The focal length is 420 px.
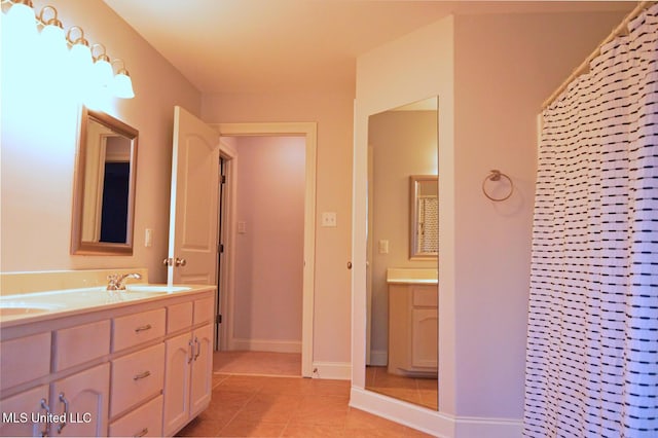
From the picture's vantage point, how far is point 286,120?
360 centimetres

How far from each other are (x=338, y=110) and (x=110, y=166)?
1865 millimetres

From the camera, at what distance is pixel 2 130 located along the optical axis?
1.72 metres

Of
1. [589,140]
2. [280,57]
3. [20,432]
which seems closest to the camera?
[20,432]

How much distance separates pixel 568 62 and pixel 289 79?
195 cm

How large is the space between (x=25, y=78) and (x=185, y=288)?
4.01 feet

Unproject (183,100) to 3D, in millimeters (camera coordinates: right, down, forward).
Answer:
(-1153, -941, 3346)

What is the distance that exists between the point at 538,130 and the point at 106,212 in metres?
2.45

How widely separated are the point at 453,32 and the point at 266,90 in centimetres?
170

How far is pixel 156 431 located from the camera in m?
1.91

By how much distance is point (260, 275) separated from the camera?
14.8 ft

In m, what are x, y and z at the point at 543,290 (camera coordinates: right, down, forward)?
(1.00, 0.33, 1.97)

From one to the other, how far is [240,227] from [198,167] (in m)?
1.46

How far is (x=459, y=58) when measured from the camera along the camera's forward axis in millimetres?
2465

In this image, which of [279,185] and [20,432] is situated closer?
[20,432]

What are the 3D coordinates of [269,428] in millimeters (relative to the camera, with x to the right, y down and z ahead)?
(-338, 1196, 2412)

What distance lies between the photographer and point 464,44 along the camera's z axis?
8.09 feet

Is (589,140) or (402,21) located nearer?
(589,140)

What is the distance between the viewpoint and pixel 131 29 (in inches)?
102

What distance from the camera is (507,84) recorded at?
2426 mm

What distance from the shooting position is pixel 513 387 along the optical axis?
2293 millimetres

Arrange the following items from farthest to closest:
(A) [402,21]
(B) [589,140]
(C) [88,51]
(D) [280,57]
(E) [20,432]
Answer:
(D) [280,57] → (A) [402,21] → (C) [88,51] → (B) [589,140] → (E) [20,432]
